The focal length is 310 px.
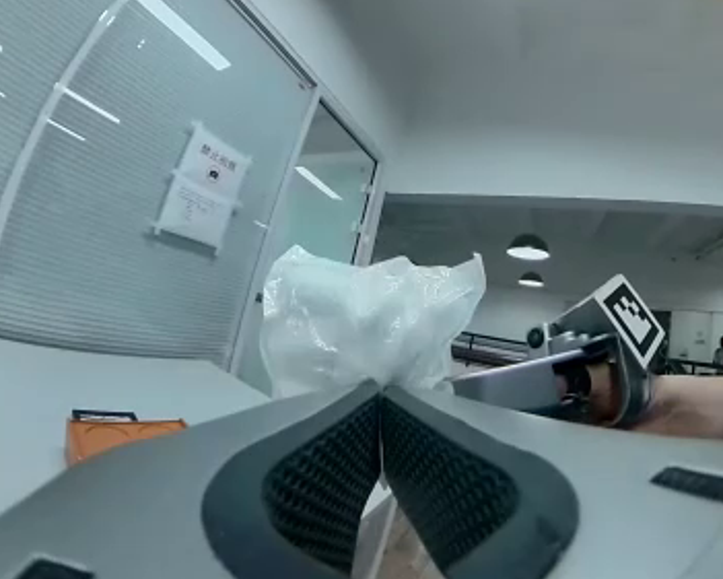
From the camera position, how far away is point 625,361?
0.575 feet

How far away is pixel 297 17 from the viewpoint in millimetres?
1335

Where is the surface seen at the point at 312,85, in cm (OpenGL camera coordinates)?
(-31.6, 119.9, -158.4)

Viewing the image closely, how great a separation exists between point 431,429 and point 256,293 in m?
1.611

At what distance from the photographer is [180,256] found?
47.56 inches

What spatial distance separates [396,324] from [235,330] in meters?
1.570

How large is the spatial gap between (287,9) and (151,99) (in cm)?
98.0

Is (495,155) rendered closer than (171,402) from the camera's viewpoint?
No

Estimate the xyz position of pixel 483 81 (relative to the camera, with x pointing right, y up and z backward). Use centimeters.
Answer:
(108.4, 182.3, -222.7)

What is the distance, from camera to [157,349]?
3.915 feet

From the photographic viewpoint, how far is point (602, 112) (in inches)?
66.67

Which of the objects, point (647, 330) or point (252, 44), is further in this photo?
point (252, 44)

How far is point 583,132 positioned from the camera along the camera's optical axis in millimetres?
1755

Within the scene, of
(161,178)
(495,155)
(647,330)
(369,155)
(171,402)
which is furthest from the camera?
(369,155)

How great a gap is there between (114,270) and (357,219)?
1724 millimetres

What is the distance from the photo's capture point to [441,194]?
2.269m

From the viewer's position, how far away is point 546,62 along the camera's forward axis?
1.947 meters

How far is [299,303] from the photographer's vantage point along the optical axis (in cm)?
12.9

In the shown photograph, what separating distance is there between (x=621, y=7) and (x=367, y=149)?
238.7 centimetres

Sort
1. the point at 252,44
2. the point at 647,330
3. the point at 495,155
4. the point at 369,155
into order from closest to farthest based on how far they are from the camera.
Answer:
the point at 647,330, the point at 252,44, the point at 495,155, the point at 369,155

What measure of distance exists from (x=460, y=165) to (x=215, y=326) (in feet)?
6.591

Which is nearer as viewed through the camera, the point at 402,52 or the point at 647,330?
the point at 647,330

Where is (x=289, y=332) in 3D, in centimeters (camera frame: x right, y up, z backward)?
(-3.0, -1.8, -12.9)
